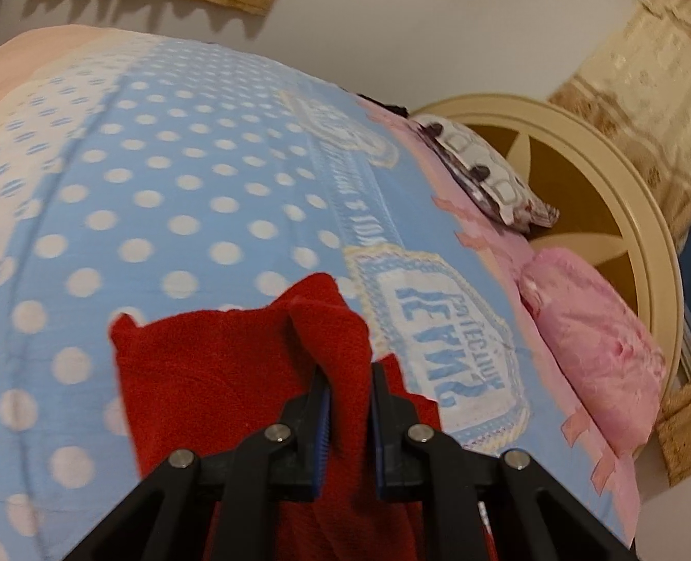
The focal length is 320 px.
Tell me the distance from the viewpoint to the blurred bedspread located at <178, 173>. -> 325 mm
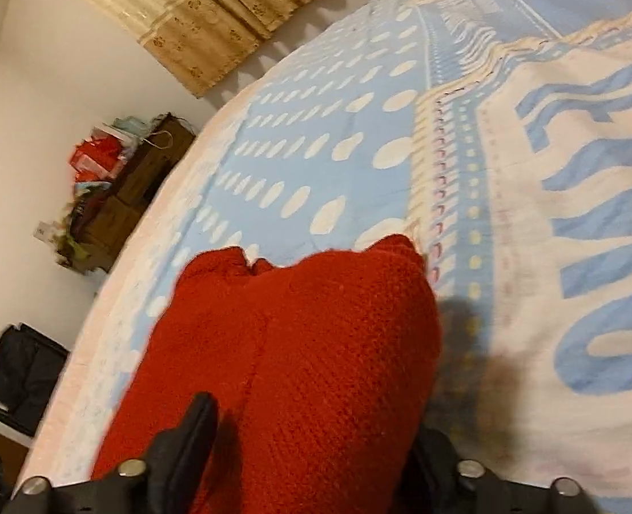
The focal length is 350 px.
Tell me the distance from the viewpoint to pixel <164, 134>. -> 2166 mm
